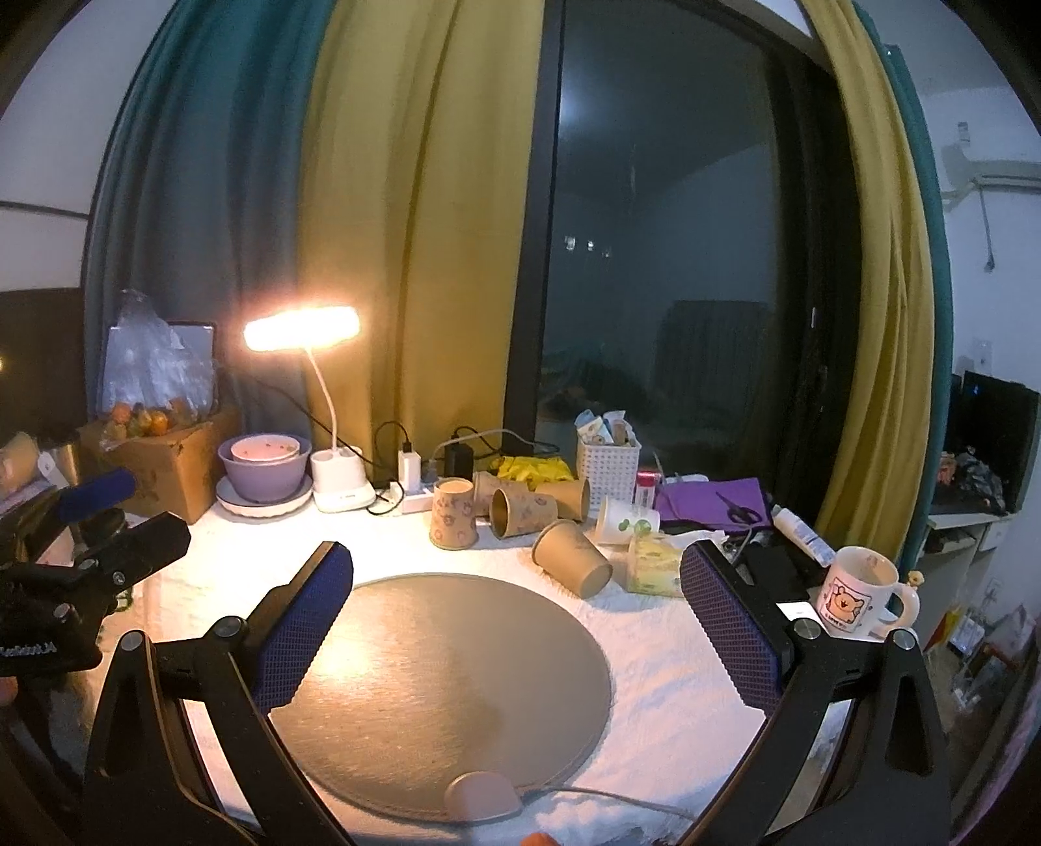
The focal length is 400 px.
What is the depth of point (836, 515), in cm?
82.1
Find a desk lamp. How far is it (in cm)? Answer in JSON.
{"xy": [341, 486], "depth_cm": 62.0}
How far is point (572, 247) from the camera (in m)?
0.72
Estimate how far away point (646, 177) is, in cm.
73.9
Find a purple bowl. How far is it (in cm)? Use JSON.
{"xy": [261, 483], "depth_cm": 51.7}
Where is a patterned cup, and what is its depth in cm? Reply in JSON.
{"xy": [453, 524], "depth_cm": 52.3}
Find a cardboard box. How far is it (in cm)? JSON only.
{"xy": [175, 468], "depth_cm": 41.2}
